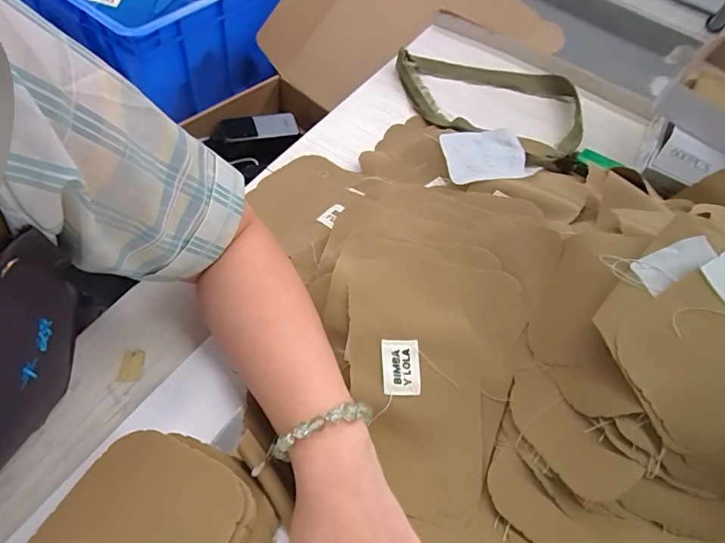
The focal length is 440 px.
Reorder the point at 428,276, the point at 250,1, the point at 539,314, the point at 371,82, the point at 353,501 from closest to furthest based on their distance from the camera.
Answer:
the point at 353,501 → the point at 539,314 → the point at 428,276 → the point at 371,82 → the point at 250,1

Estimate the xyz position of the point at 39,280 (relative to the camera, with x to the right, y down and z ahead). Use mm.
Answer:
(-164, 4, 223)

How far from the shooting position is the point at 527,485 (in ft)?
0.984

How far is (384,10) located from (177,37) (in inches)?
20.57

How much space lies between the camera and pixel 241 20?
30.15 inches

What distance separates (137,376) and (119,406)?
0.024 m

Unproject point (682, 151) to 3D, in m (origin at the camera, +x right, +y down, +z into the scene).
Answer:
(0.359, -0.134, 0.493)

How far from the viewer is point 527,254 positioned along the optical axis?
0.359 metres

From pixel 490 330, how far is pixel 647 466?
0.128 m

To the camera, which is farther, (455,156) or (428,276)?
(455,156)

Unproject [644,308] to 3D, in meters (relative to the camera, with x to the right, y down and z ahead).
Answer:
(0.177, 0.023, 0.277)

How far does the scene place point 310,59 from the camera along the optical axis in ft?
3.949

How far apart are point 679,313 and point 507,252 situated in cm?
12.9

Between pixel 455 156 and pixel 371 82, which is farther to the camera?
pixel 371 82

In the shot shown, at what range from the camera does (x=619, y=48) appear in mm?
906

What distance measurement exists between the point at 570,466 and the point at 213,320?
26.6 cm

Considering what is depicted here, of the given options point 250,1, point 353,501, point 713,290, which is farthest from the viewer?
point 250,1

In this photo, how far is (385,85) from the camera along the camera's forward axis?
22.54 inches

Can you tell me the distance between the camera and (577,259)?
0.320 metres

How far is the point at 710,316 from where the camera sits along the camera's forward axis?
0.269 meters

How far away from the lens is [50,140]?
17.7cm

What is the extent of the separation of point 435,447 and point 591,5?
3.473 ft

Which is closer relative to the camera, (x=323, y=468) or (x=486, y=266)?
(x=323, y=468)
